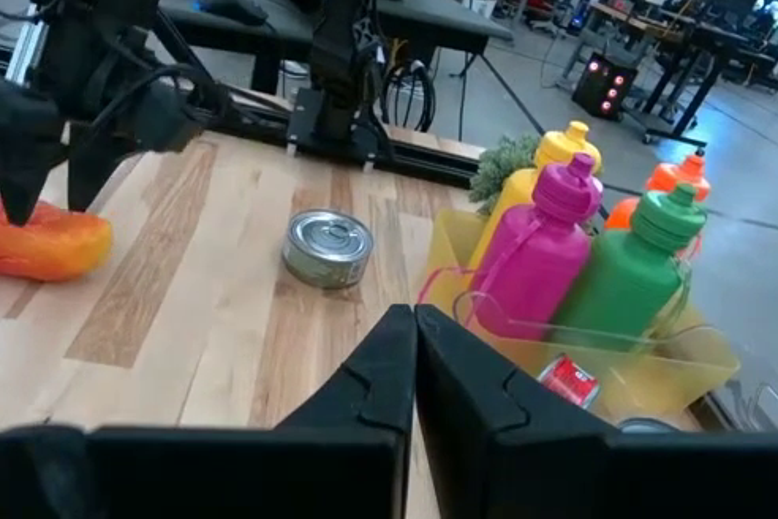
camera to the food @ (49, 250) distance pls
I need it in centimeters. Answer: 38.6 centimeters
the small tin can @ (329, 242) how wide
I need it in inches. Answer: 3.0 inches
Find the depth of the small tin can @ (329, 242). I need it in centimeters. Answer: 49.1 centimeters
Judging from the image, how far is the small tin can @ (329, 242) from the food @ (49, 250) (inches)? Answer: 9.1 inches
